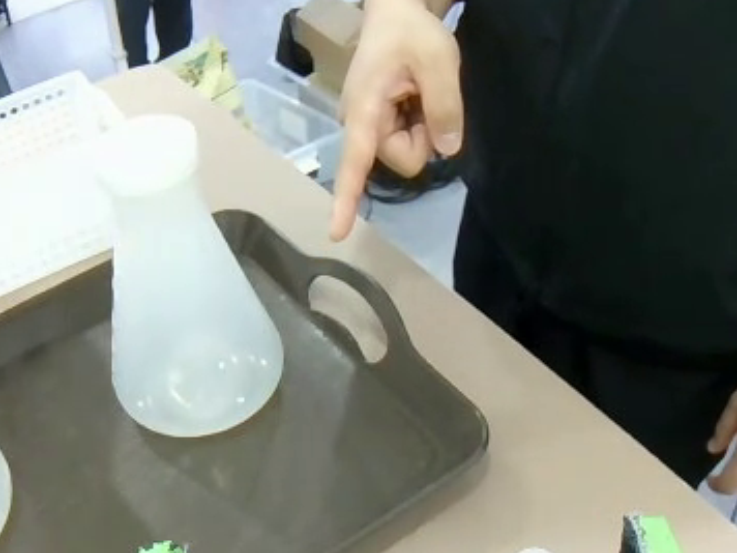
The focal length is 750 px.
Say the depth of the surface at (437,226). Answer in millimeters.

1989 millimeters

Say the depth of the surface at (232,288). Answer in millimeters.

397 millimeters

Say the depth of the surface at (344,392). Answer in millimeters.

445 millimeters

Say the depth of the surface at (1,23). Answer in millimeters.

3320 millimeters

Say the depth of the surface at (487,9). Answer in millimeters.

489 millimeters

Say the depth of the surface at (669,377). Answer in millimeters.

557 millimeters

